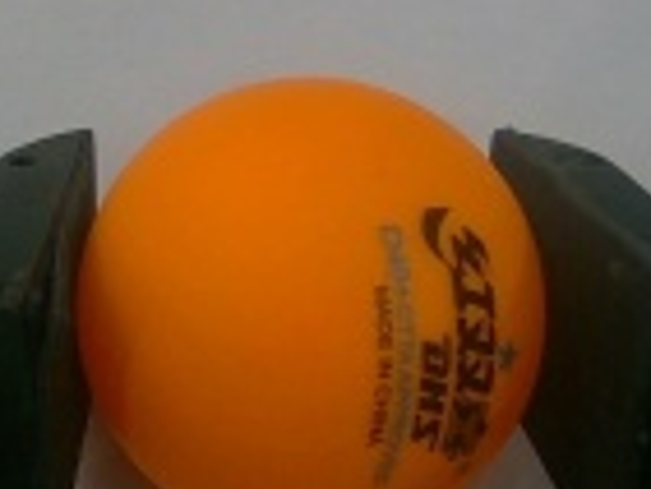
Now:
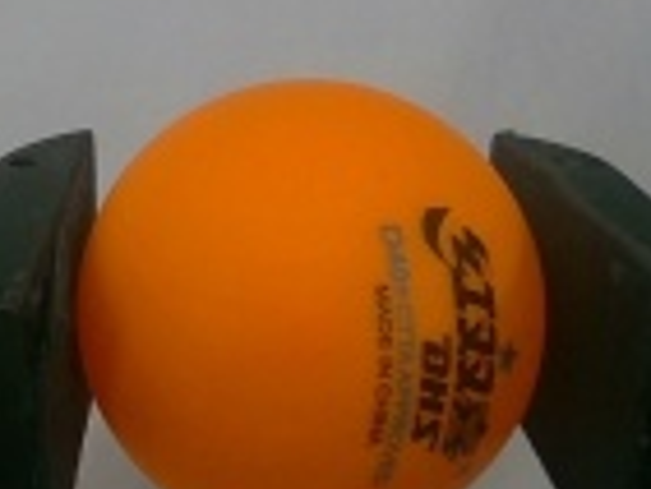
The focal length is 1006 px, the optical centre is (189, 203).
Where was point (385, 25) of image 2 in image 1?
out of view
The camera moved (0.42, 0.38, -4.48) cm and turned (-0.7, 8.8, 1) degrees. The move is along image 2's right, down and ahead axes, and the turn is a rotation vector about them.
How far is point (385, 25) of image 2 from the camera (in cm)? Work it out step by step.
In image 1: out of view, so can't triangulate
Depth ≈ 18.1 cm
